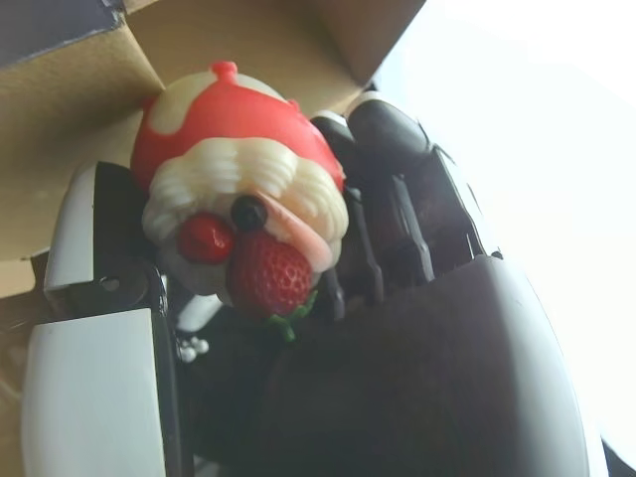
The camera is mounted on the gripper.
The range from the camera to the point at (239, 57) is 23.6 cm.
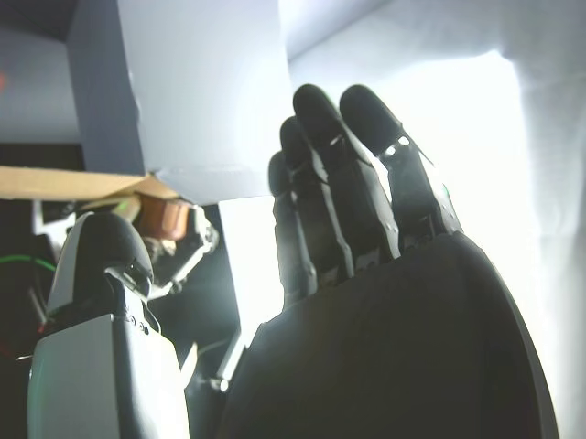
The range from the camera to the point at (475, 230) is 28.5 cm.
